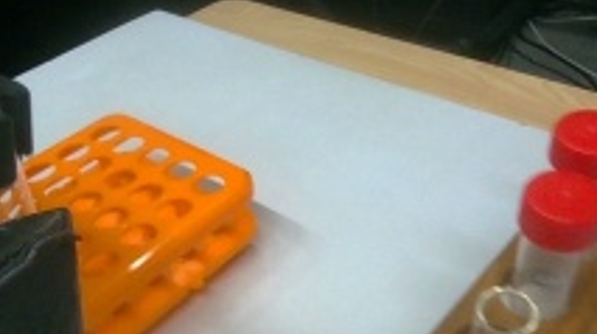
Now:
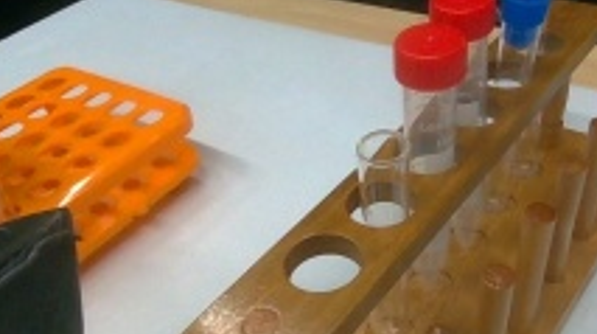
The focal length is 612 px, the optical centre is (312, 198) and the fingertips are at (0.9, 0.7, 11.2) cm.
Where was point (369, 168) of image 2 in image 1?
[491, 332]
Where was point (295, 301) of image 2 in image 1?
out of view
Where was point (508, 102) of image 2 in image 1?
out of view
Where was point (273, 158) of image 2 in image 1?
[331, 226]
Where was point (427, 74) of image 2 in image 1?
[561, 236]
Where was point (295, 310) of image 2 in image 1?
out of view
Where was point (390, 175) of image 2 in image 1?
out of view
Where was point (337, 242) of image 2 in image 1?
out of view
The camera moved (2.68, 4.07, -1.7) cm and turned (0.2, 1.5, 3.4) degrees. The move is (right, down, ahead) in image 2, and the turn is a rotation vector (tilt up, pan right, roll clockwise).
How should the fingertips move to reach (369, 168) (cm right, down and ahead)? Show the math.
In image 1: (491, 332)
Lens distortion: small
Corrected for the turn = (491, 332) rotated by (-0.2, -1.5, -3.4) degrees = (481, 323)
Disparity in y = 323 - 168 = 155 px
Pixels from centre = 323 - 198 = 125 px
Depth = (focal length * move down - pixels from centre * move ahead) / disparity = (612 * 4.07 - 125 * (-1.7)) / 155 = (2490.84 - (-212.5)) / 155 = 2703.34 / 155 = 17.4 cm
Right of the camera = (x - centre x) * depth / focal length = (369 - 312) * 17.4 / 612 = 1.6 cm
Down from the camera = (y - centre y) * depth / focal length = (168 - 198) * 17.4 / 612 = -0.9 cm
From the fingertips = (right, down, depth) - fingertips = (1.6, -0.9, 17.4) - (0.9, 0.7, 11.2) = (0.7, -1.6, 6.2) cm
Between the fingers? no
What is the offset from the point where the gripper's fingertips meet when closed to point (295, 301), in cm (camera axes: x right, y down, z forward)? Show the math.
In image 1: out of view, so can't triangulate
Estimated depth: about 16.6 cm
Right of the camera = (x - centre x) * depth / focal length = (295 - 312) * 16.6 / 612 = -0.5 cm
Down from the camera = (y - centre y) * depth / focal length = (301 - 198) * 16.6 / 612 = 2.8 cm
From the fingertips = (right, down, depth) - fingertips = (-0.5, 2.8, 16.6) - (0.9, 0.7, 11.2) = (-1.4, 2.1, 5.4) cm
Between the fingers? no
